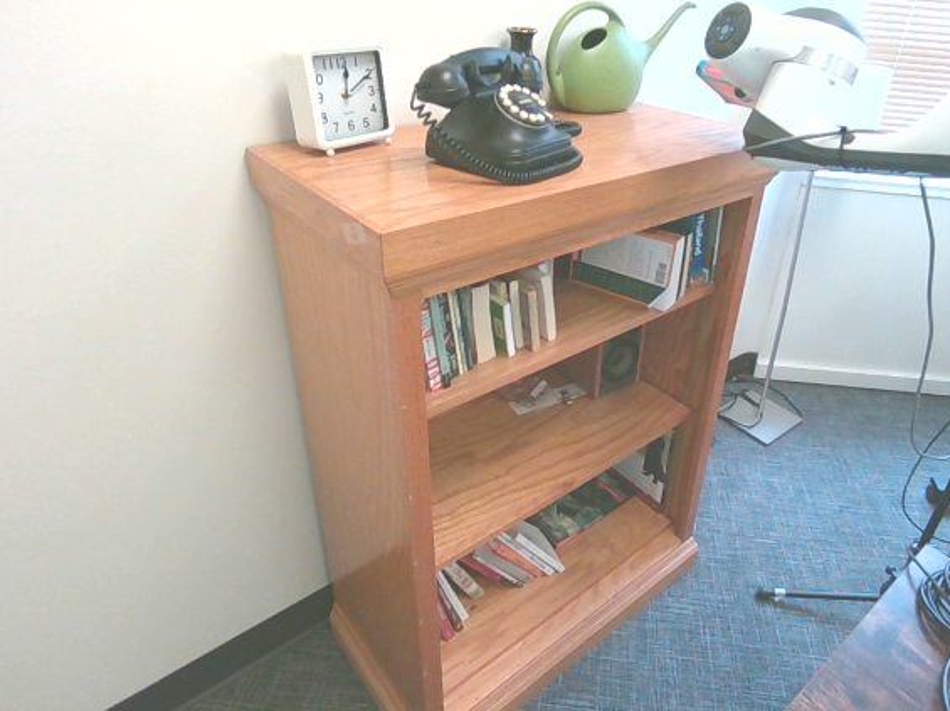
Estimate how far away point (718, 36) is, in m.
0.805
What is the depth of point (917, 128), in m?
0.680
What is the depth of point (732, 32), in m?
0.789
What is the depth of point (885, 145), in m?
0.705
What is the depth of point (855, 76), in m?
0.774
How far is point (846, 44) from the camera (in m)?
0.751
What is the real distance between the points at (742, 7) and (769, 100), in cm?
11.1
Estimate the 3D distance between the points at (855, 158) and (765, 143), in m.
0.101
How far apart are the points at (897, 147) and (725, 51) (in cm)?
22.5
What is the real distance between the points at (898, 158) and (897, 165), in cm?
0.7
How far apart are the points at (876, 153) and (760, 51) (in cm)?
18.1
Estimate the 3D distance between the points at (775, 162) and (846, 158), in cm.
8.5
